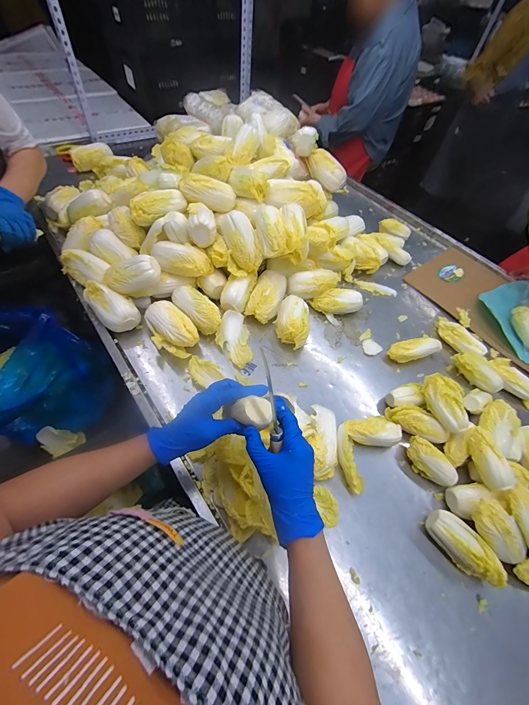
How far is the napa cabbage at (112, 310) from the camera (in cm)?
67.4
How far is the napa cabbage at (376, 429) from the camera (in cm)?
58.2
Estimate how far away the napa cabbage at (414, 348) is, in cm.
70.8
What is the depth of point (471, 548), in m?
0.450
